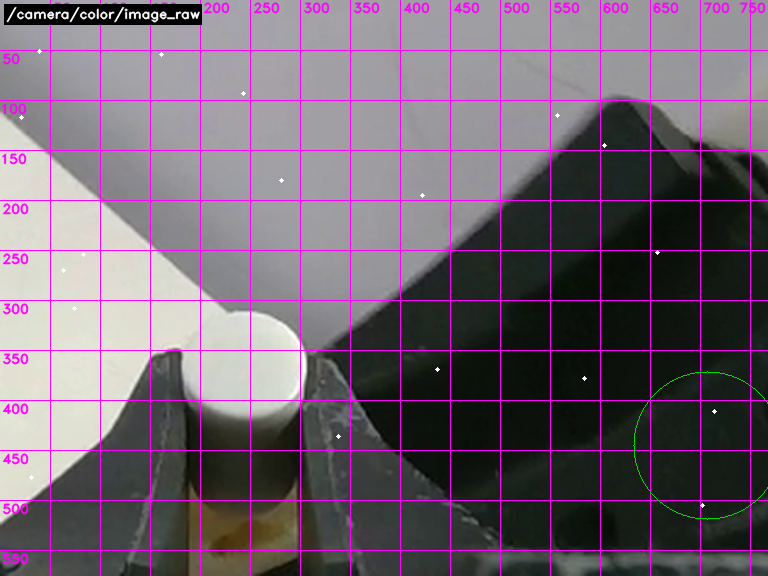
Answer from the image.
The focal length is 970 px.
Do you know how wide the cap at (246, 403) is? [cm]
1.4 cm.
